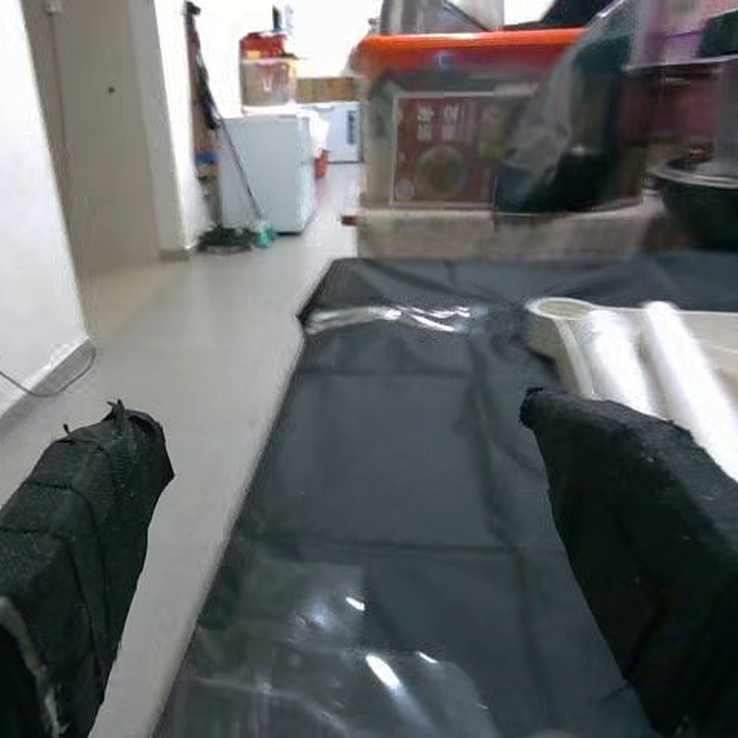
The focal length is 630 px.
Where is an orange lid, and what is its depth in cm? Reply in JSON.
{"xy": [380, 54], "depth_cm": 103.0}
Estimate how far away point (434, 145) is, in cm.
105.6
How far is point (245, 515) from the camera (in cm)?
34.9
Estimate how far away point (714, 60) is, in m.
0.818
